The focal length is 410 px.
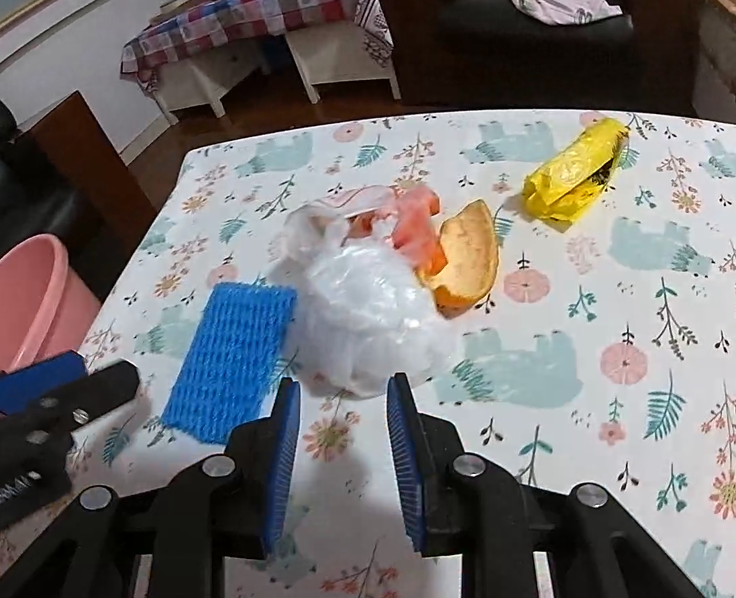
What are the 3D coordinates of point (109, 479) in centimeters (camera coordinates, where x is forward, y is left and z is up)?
(17.8, 13.9, -10.1)

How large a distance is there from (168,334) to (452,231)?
0.18 meters

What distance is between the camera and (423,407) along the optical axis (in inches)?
6.75

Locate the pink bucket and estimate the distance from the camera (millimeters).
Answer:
(12, 303), 325 millimeters

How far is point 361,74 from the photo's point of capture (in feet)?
4.33

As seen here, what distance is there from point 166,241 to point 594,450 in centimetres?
30.4

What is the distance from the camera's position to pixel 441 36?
39.18 inches

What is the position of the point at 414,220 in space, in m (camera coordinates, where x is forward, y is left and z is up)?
(0.195, -0.022, 0.037)

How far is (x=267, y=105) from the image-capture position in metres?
1.61

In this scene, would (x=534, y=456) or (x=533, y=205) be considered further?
(x=533, y=205)

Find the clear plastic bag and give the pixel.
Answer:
[368,317]

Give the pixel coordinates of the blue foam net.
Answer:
(230,354)

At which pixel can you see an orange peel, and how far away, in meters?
(465, 263), 0.190 meters

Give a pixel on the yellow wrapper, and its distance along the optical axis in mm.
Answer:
[575, 172], 203 mm

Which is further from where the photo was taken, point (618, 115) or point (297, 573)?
point (618, 115)

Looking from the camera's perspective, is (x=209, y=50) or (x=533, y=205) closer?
(x=533, y=205)

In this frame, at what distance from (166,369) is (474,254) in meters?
0.18

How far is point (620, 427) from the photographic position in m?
0.14

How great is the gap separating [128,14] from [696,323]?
2.26 metres

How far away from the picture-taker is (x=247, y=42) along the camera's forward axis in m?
1.69

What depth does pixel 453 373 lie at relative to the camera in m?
0.18

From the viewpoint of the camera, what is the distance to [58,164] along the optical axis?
80.6cm
